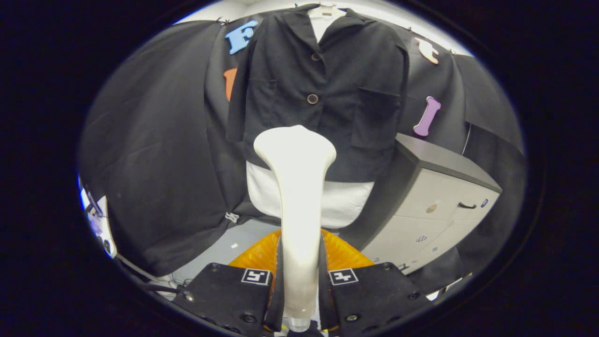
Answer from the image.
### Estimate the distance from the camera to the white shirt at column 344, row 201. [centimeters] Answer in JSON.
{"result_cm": 36.3}

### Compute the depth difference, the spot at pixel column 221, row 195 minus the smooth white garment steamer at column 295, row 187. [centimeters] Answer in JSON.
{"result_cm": 97.3}

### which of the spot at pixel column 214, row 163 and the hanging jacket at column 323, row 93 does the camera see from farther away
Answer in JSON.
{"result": "spot at pixel column 214, row 163"}

